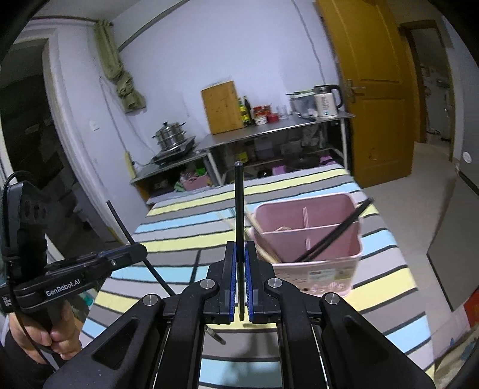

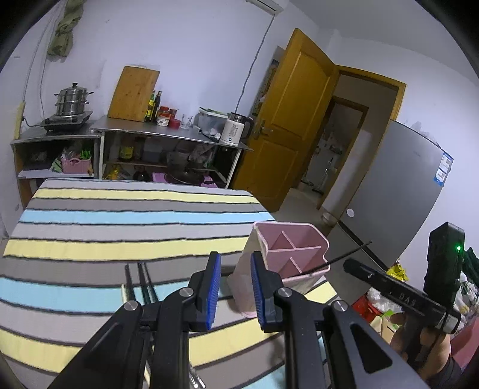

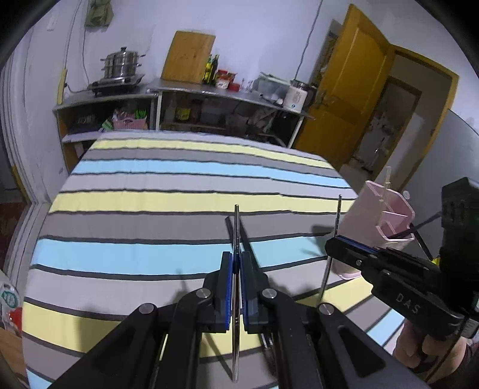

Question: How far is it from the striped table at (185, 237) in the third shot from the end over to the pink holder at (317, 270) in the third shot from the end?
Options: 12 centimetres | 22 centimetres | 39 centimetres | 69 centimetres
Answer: 39 centimetres

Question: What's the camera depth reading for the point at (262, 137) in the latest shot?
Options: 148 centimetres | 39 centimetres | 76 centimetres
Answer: 148 centimetres

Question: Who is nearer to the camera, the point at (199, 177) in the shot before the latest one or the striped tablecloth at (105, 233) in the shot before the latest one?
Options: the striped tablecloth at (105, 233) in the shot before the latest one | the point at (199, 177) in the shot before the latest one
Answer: the striped tablecloth at (105, 233) in the shot before the latest one

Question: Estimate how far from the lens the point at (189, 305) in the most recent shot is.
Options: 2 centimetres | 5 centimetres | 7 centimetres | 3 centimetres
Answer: 7 centimetres

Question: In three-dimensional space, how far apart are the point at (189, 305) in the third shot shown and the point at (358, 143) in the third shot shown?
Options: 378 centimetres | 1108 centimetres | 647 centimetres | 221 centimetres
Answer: 378 centimetres

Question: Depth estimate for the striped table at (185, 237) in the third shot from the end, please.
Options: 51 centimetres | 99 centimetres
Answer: 51 centimetres

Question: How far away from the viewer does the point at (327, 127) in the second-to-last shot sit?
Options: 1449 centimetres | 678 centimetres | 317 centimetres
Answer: 317 centimetres

